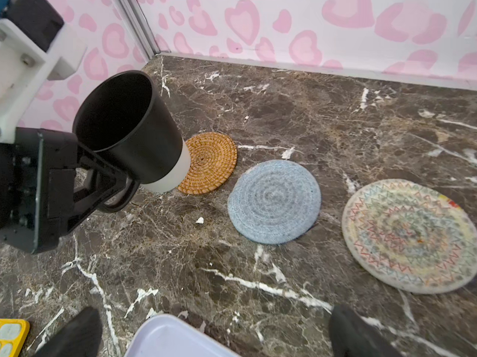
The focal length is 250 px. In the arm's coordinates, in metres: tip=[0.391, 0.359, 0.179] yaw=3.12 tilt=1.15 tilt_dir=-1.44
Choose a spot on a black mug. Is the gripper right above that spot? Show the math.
Black mug: at (142, 148)
Spot straight below the gripper: (272, 354)
Gap right in the picture ≈ -0.074 m
Gap up in the picture ≈ 0.135 m
Picture right, in the arm's axes = (cos(yaw), sin(yaw)) = (cos(3.12), sin(3.12)) = (-1.000, 0.022)
Picture up, in the arm's axes = (-sin(yaw), cos(yaw)) = (-0.022, -1.000)
Move = gap right * picture right + gap up * picture up = -0.074 * (-1.000, 0.022) + 0.135 * (-0.022, -1.000) = (0.071, -0.137) m
New position = tip + move = (0.391, 0.359) + (0.071, -0.137) = (0.462, 0.222) m
Distance to move = sqrt(0.071^2 + (-0.137)^2) = 0.154 m
Lined up (within 0.02 m)? 0.154 >= 0.02, so no
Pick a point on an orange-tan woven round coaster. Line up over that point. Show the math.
Orange-tan woven round coaster: at (211, 147)
Spot straight below the gripper: (272, 354)
Gap right in the picture ≈ -0.052 m
Gap up in the picture ≈ 0.246 m
Picture right, in the arm's axes = (cos(yaw), sin(yaw)) = (cos(3.12), sin(3.12)) = (-1.000, 0.022)
Picture up, in the arm's axes = (-sin(yaw), cos(yaw)) = (-0.022, -1.000)
Move = gap right * picture right + gap up * picture up = -0.052 * (-1.000, 0.022) + 0.246 * (-0.022, -1.000) = (0.047, -0.247) m
New position = tip + move = (0.391, 0.359) + (0.047, -0.247) = (0.438, 0.112) m
Distance to move = sqrt(0.047^2 + (-0.247)^2) = 0.251 m
Lined up before moving (within 0.02 m)? 0.251 >= 0.02, so no
